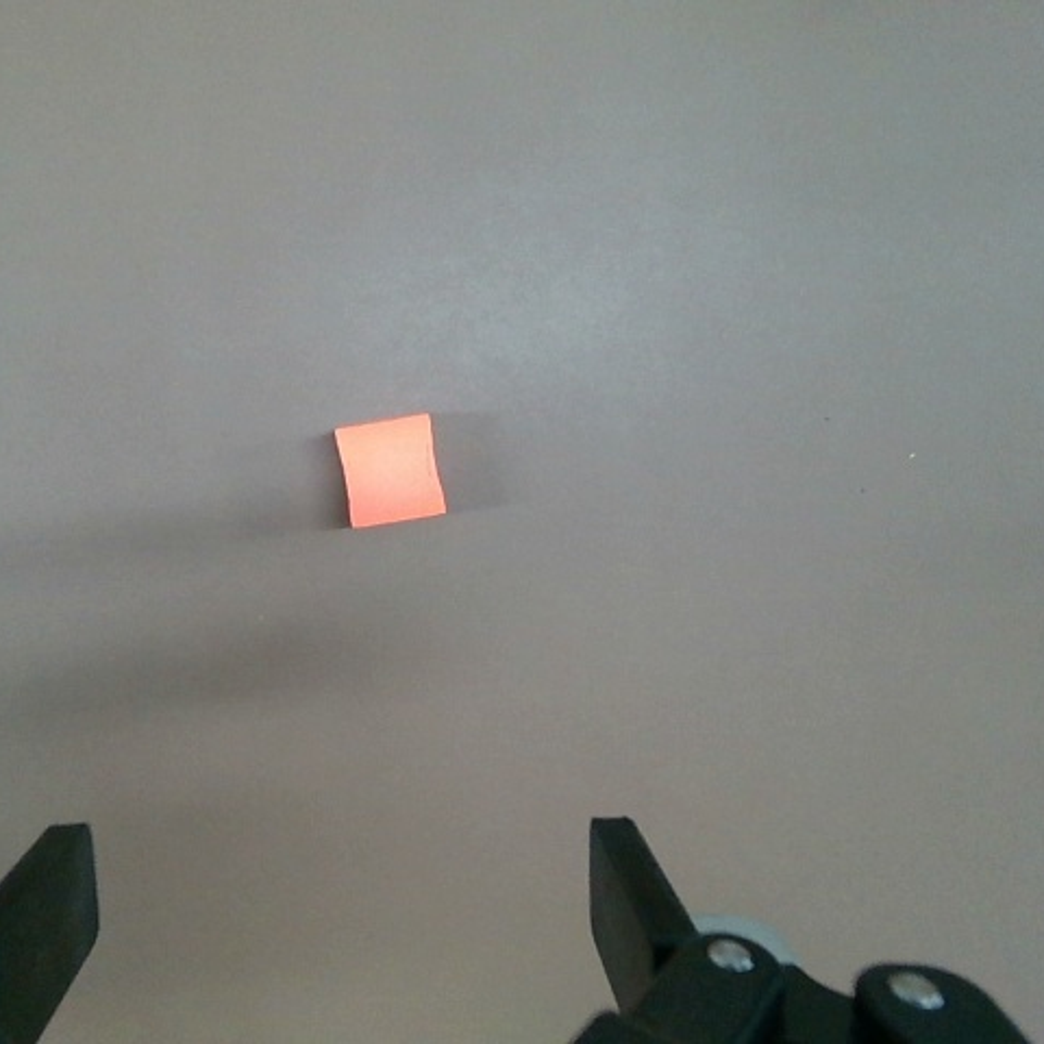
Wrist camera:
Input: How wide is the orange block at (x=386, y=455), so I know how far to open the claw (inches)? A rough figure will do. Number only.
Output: 2
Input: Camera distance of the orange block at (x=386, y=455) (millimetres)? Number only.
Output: 541
